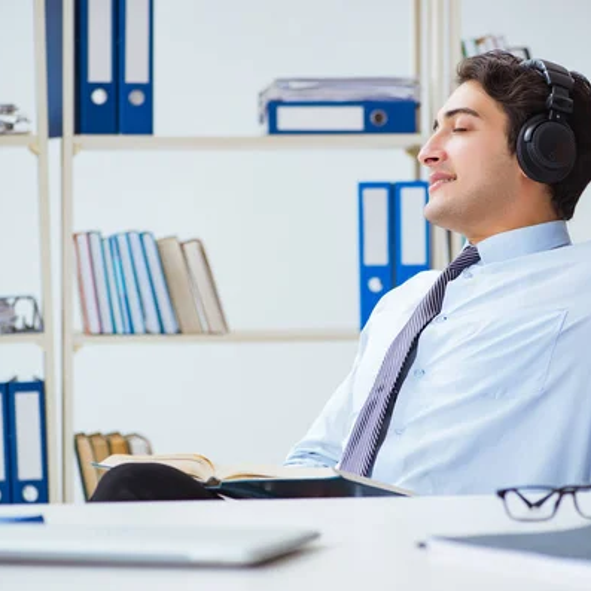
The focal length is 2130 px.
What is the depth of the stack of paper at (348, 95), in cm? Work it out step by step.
Opposite edges: (258, 102), (417, 81)
Real size ≈ 31.4 cm
Apparent size = sqrt((417 - 258)^2 + (102 - 81)^2) = 160 px
Distance from the camera = focal length * real size / apparent size = 2130 * 31.4 / 160 = 418.0 cm
